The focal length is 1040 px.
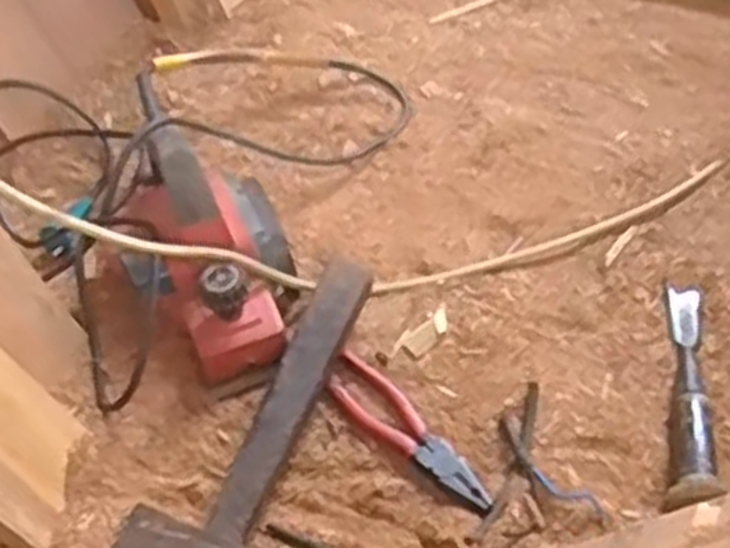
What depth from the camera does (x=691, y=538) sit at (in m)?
0.76

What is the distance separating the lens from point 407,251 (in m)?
1.01

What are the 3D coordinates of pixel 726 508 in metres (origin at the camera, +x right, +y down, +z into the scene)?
(0.274, 0.178, 0.776)

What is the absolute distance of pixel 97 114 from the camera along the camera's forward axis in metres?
1.17

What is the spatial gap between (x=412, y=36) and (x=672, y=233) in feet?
1.33

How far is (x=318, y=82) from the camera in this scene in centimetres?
116.9

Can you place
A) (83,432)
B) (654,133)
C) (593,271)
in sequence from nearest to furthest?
(83,432) < (593,271) < (654,133)

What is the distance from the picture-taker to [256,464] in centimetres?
81.7

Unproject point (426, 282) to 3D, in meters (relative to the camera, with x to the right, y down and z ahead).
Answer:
(0.058, 0.008, 0.976)

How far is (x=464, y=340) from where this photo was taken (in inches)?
36.35

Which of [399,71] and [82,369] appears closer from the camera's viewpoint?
[82,369]

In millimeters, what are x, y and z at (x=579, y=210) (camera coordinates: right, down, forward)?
(214, -64, 1037)

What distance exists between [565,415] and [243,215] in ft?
1.11

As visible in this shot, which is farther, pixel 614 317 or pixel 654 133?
pixel 654 133

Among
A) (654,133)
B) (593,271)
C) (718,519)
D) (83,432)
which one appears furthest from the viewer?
(654,133)

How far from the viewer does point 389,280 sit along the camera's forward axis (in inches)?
38.70

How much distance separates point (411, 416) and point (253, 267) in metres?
0.19

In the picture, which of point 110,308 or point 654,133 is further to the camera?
point 654,133

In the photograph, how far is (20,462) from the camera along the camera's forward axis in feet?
2.62

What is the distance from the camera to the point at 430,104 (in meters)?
1.14

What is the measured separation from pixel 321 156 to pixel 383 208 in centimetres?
9.7

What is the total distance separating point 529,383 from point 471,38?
0.49 metres

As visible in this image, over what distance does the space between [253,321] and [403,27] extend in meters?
0.49
